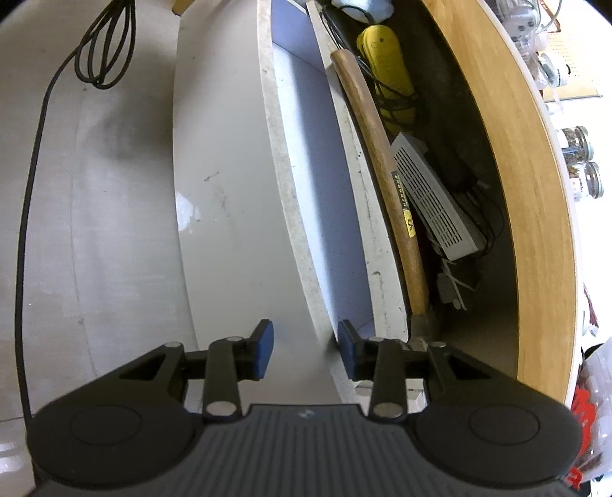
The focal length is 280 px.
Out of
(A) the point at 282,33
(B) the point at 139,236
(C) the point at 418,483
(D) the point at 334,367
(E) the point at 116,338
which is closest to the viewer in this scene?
(C) the point at 418,483

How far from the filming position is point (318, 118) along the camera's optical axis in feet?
1.169

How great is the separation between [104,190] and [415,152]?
32.3cm

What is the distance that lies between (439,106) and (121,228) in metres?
0.417

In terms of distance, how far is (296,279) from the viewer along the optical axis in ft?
0.435

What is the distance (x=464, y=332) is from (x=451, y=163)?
0.191 meters

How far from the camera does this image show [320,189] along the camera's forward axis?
1.104 feet

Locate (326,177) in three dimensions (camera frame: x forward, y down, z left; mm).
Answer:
(349, -101, -29)

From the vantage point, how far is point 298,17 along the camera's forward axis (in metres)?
0.261

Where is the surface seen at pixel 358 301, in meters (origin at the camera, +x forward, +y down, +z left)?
(0.363, 0.057, -0.072)

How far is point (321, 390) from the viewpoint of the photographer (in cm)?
13.1

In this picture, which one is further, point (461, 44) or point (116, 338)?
point (116, 338)

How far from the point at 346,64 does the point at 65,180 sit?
29.2 centimetres

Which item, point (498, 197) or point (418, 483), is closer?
point (418, 483)

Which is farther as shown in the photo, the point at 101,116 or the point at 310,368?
the point at 101,116

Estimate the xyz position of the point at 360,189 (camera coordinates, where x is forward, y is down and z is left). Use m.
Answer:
(0.242, -0.060, -0.050)

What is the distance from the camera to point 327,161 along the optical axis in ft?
1.171

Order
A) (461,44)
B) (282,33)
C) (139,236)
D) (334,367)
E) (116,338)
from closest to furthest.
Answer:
1. (334,367)
2. (461,44)
3. (116,338)
4. (139,236)
5. (282,33)

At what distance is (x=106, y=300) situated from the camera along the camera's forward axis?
0.723 feet

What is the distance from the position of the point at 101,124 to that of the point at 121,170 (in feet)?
0.198

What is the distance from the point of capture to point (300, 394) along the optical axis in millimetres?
139

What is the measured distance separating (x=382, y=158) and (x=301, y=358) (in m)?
0.190

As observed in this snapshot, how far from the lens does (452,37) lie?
15.5 cm
